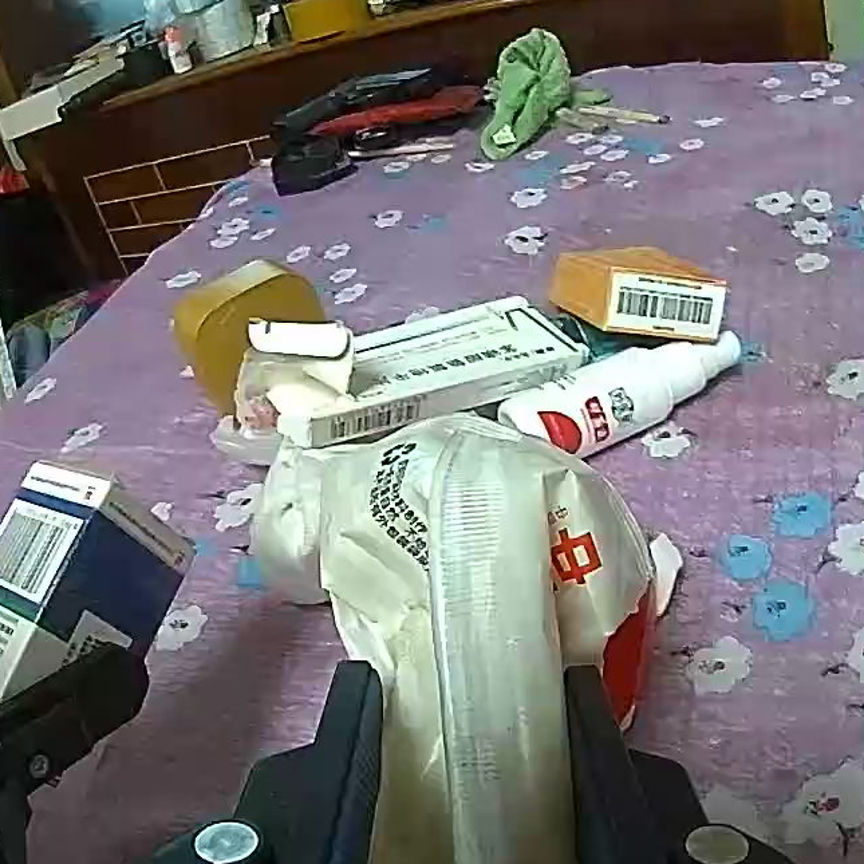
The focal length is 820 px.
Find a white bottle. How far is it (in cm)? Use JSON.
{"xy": [626, 391], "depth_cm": 28.9}
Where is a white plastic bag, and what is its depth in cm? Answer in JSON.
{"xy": [477, 561], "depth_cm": 12.2}
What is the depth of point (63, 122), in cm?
115.3
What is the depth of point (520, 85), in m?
0.626
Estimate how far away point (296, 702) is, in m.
0.246
